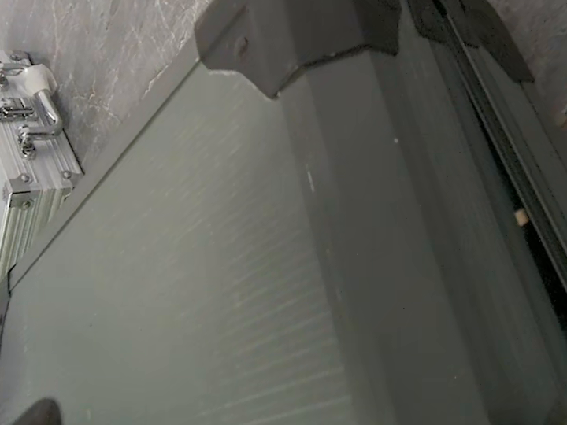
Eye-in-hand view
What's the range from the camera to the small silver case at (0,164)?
441 mm
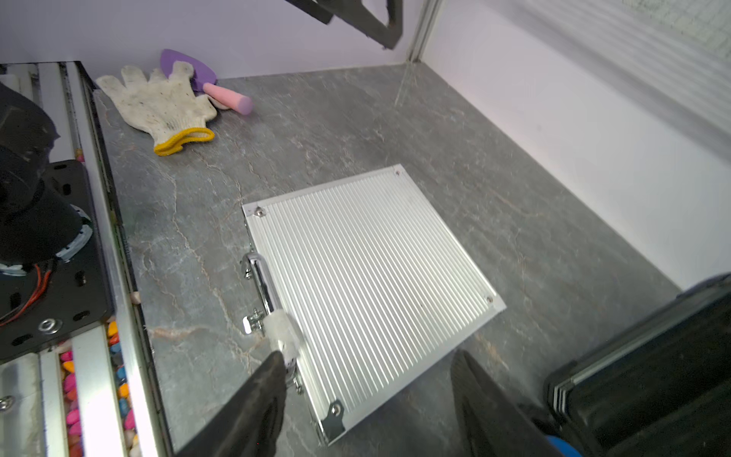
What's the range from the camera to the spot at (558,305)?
367 mm
